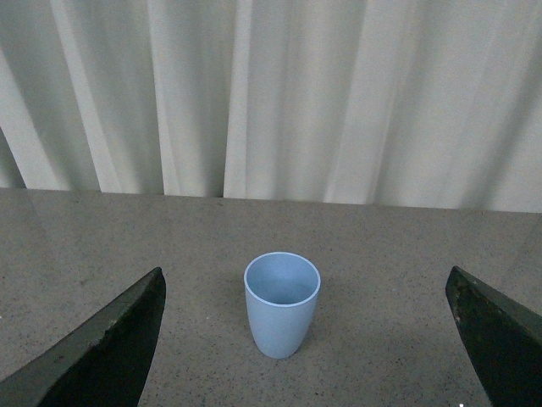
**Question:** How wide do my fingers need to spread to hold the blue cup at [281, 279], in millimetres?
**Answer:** ~68 millimetres

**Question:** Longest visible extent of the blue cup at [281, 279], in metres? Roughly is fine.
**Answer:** ~0.12 metres

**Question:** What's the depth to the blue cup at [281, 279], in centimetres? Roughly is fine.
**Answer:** ~39 centimetres

